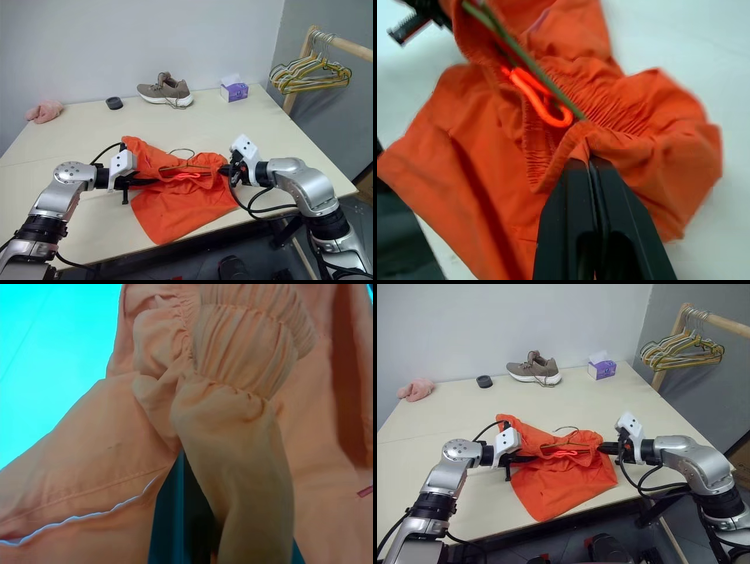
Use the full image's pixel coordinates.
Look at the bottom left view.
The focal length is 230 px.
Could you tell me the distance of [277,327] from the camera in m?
0.065

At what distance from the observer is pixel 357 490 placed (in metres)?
0.105

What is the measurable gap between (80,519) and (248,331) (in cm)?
9.0

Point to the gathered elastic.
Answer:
[251, 348]

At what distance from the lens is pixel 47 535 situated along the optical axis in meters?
0.088

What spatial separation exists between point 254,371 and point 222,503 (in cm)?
3.8

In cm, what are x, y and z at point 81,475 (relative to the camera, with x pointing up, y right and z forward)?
(-2.1, -4.4, 9.5)

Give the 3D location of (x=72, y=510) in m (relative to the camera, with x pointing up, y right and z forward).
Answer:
(-0.034, -0.046, 0.091)

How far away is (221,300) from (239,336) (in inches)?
0.51

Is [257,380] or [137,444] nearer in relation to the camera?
[257,380]

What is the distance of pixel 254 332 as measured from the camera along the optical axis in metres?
0.064

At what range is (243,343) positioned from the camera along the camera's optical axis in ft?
0.210

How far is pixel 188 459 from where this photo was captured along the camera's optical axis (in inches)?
2.59

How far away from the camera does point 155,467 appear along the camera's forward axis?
0.322 feet

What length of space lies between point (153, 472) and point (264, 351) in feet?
0.208

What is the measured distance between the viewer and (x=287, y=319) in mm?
66

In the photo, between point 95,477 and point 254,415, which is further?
point 95,477
